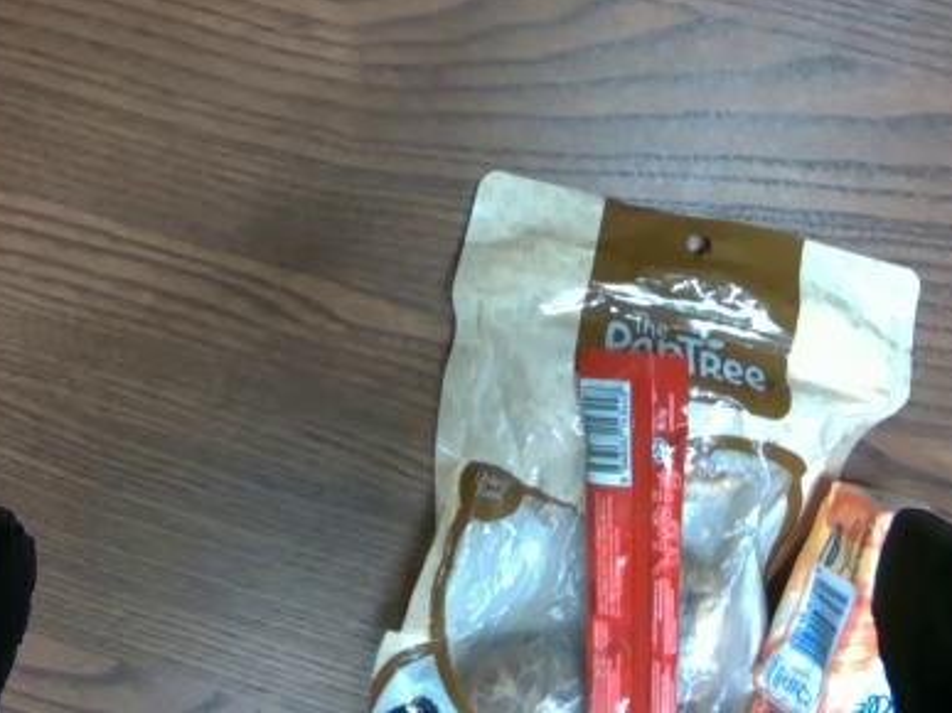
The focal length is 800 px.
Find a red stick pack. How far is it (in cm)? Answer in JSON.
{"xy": [630, 382], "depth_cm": 24.6}
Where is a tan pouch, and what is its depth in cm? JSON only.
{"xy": [594, 271], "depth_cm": 26.5}
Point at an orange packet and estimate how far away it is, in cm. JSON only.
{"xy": [817, 672], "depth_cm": 24.9}
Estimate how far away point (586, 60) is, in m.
0.275
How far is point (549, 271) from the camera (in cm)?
26.6
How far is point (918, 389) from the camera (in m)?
0.276
